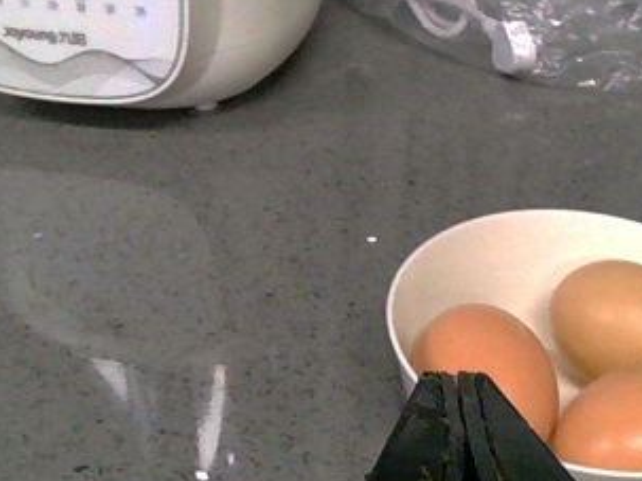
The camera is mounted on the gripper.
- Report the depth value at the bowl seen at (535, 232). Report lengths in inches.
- 11.5 inches
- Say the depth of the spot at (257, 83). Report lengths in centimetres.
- 50.9 centimetres
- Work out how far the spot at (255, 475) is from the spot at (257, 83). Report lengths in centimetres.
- 30.1 centimetres
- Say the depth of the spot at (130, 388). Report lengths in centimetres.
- 29.0 centimetres
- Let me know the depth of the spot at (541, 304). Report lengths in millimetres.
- 296 millimetres
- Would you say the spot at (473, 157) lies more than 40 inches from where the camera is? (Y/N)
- N
